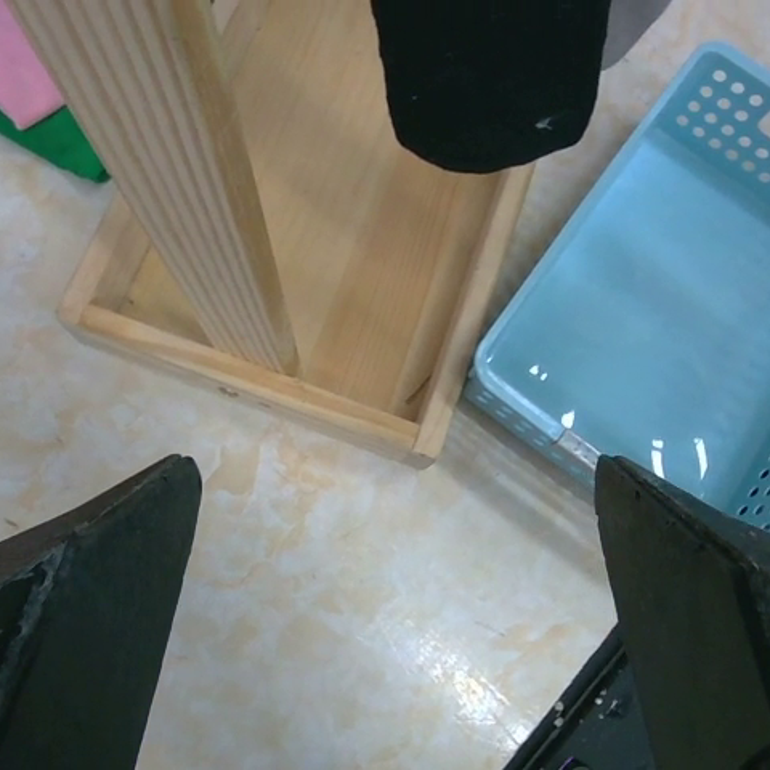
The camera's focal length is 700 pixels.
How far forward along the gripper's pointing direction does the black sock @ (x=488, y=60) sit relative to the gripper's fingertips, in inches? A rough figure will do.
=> 7 in
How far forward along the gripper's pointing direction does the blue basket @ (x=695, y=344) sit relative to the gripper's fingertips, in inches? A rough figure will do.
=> 10 in
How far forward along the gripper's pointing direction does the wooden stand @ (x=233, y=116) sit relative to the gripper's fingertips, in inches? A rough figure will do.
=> 4 in
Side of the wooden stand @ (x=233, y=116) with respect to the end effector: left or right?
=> left
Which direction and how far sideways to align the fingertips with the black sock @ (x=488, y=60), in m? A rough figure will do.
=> right 0.03 m
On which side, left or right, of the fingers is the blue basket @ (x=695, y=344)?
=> right
